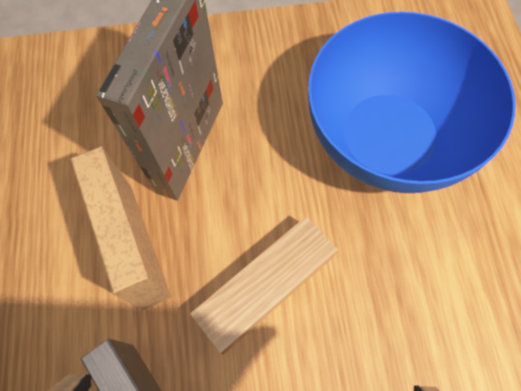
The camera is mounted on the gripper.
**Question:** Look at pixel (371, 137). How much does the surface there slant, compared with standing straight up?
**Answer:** 90°

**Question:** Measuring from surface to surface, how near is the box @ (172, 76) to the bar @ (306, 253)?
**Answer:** 0.058 m

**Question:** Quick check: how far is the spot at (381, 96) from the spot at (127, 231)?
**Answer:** 0.171 m

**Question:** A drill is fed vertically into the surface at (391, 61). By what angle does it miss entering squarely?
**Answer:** 54°

